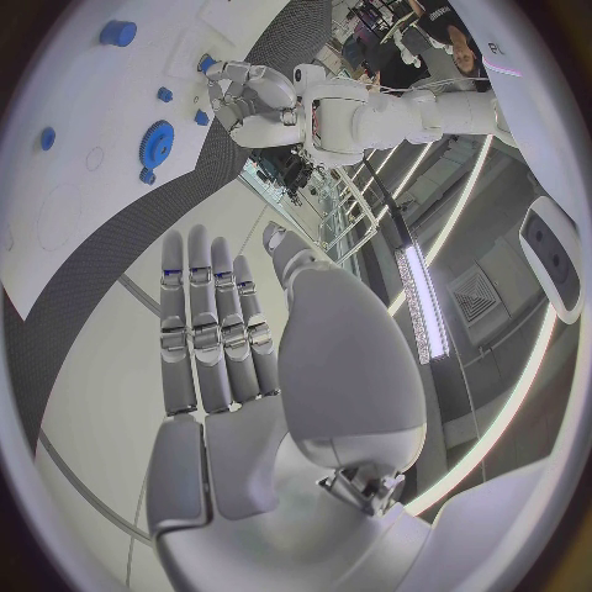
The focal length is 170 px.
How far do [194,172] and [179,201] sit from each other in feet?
0.242

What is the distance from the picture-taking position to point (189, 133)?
20.9 centimetres

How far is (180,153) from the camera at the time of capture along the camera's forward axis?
0.227 metres

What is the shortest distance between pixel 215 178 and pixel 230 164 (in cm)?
7.7

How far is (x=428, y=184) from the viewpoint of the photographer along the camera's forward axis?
211.6 cm

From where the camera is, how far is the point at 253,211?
4.256 ft

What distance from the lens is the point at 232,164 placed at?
1.694ft

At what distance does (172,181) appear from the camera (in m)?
0.264

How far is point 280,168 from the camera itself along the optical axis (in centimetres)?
165.0

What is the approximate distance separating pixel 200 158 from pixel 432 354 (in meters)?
0.783

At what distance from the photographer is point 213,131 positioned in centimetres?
27.2

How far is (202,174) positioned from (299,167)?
1619 mm

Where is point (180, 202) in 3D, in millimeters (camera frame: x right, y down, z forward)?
(-286, -196, 354)

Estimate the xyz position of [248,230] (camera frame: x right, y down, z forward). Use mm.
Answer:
(-334, -428, 1276)

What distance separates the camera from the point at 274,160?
158.0 centimetres

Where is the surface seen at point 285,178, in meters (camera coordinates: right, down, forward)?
(-0.052, -1.123, 1.785)
